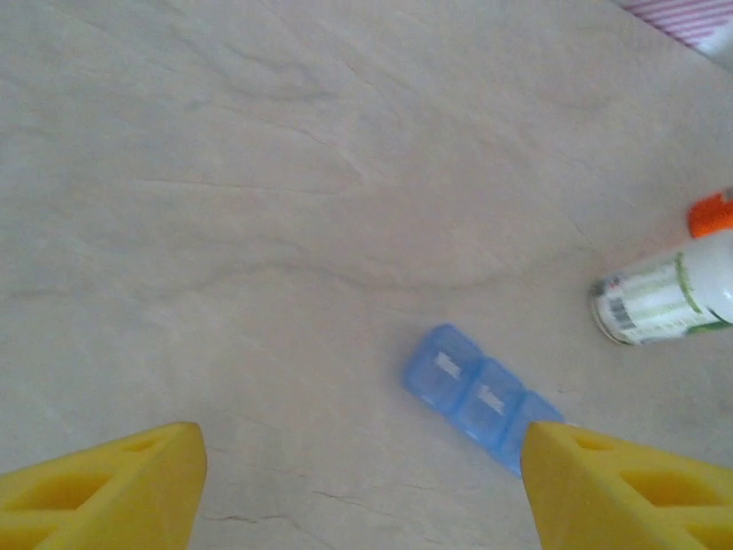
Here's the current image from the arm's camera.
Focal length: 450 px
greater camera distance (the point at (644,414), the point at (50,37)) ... The point at (644,414)
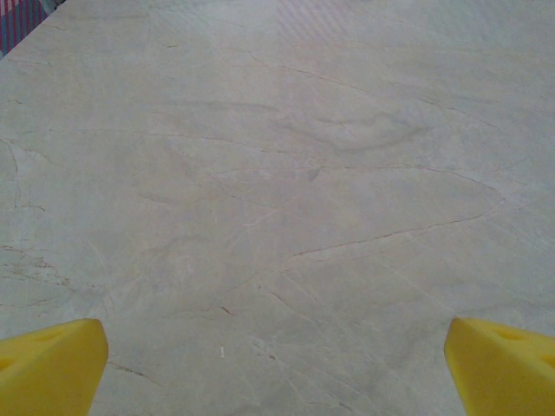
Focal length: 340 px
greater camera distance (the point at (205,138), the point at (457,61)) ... The point at (457,61)
